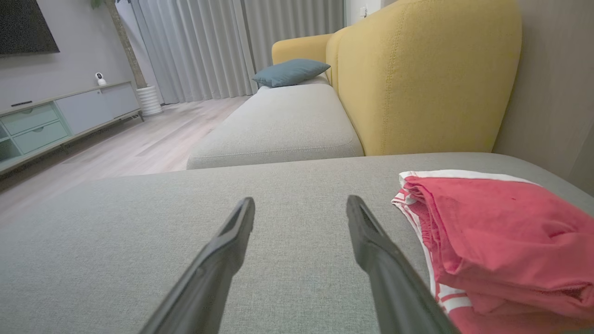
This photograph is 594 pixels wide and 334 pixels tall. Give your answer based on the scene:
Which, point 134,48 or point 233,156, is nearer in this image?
point 233,156

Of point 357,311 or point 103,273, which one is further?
point 103,273

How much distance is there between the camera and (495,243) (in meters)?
0.17

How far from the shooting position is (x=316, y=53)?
2.55 m

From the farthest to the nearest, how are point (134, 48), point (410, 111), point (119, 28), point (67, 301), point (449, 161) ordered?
point (134, 48) → point (119, 28) → point (410, 111) → point (449, 161) → point (67, 301)

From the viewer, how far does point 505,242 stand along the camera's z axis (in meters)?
0.16

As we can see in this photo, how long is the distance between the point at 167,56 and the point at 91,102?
177.0cm

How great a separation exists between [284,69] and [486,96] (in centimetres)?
146.9

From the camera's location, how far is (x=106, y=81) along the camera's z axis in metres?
2.74

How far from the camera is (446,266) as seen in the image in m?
0.17

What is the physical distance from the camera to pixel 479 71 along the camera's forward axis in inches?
18.63

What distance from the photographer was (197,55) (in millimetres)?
3474

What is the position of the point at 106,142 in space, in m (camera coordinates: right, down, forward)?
(-1.932, -0.439, 2.256)

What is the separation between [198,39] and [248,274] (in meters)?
4.11

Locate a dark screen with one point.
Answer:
(26, 26)

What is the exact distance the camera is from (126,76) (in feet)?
9.93

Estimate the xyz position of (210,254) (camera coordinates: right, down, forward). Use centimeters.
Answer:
(-2.9, 2.3, 7.5)

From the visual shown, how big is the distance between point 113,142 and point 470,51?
281.1cm
